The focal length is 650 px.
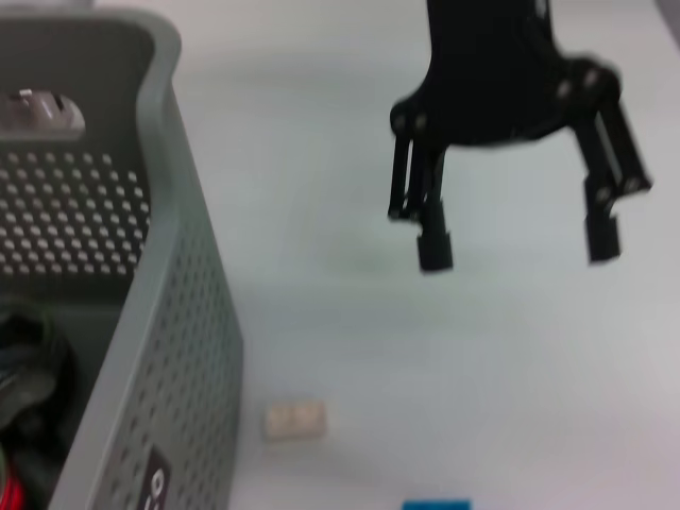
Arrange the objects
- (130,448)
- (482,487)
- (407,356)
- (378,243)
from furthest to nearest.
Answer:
(378,243), (407,356), (482,487), (130,448)

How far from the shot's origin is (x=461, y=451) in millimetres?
321

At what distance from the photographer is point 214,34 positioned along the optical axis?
2.092 feet

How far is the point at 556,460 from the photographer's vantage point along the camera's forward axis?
31.3cm

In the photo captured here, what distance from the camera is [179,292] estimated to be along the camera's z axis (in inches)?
9.71

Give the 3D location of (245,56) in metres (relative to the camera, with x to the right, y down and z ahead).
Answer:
(-0.081, -0.188, 0.603)

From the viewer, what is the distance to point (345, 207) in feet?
1.480

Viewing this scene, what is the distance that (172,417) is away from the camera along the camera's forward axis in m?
0.233

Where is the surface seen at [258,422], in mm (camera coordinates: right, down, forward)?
(-39, 86, 342)

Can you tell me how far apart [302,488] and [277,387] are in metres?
0.059

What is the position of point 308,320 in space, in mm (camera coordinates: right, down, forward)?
(-15, 36, 386)

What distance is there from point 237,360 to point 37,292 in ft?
0.472

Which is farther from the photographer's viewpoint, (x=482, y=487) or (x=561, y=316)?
(x=561, y=316)

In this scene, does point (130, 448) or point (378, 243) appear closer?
point (130, 448)

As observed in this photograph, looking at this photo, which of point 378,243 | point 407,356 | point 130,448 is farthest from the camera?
point 378,243

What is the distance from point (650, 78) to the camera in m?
0.524

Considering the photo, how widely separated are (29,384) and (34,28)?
167 mm

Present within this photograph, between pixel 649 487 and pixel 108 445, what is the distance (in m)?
0.249

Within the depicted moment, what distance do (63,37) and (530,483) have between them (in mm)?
288

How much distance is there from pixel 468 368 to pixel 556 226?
0.126 m

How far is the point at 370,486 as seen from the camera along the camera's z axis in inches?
12.31

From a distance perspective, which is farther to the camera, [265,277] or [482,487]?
[265,277]

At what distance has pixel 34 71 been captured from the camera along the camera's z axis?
11.37 inches
